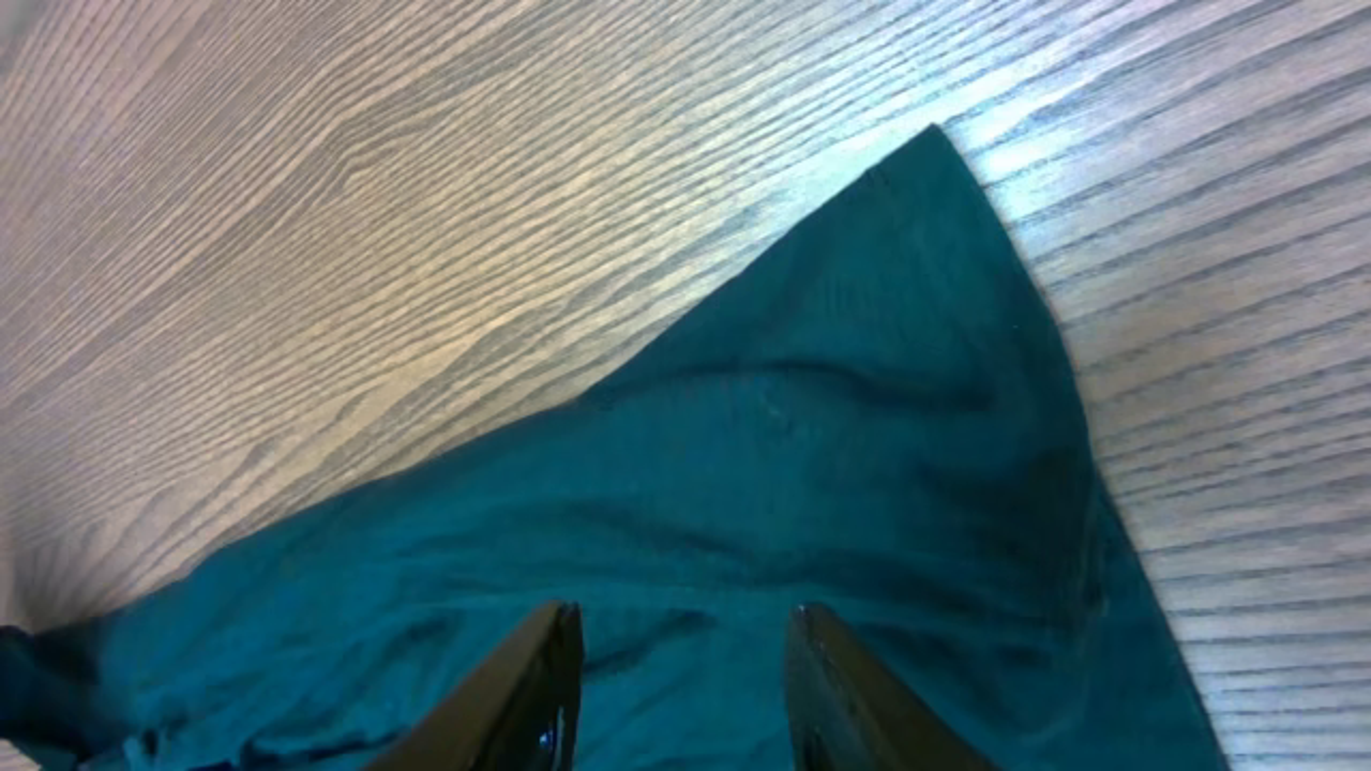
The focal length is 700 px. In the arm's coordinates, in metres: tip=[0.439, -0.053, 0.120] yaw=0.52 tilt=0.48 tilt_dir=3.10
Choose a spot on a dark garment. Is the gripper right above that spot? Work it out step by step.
Dark garment: pixel (825, 452)
Spot straight below the gripper: (845, 437)
Error right in the image ≈ -0.005 m
Error up in the image ≈ -0.005 m
Image right, in the arm's axes = (cos(yaw), sin(yaw)) = (cos(0.52), sin(0.52)) = (0.868, 0.497)
Image up, in the arm's axes = (-sin(yaw), cos(yaw)) = (-0.497, 0.868)
Move = error right × image right + error up × image up = -0.005 × (0.868, 0.497) + (-0.005) × (-0.497, 0.868) = (-0.002, -0.007) m
Target = tip + move = (0.439, -0.053) + (-0.002, -0.007) = (0.437, -0.060) m
Distance to move = √((-0.002)² + (-0.007)²) = 0.007 m
Lined up (within 0.02 m)? 0.007 < 0.02, so yes
